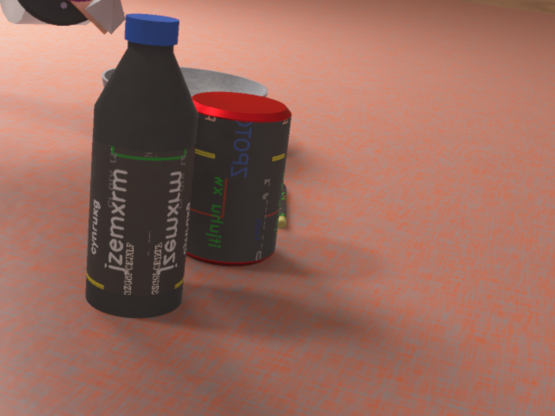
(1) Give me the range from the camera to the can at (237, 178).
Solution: Roughly 0.558 m from the viewpoint.
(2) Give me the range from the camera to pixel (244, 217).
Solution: Roughly 0.569 m from the viewpoint.
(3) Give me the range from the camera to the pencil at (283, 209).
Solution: Roughly 0.692 m from the viewpoint.
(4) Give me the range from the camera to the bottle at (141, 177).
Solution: Roughly 0.466 m from the viewpoint.
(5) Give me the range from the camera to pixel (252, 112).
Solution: Roughly 0.553 m from the viewpoint.
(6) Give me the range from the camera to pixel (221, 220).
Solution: Roughly 0.568 m from the viewpoint.
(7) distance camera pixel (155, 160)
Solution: That's 0.464 m.
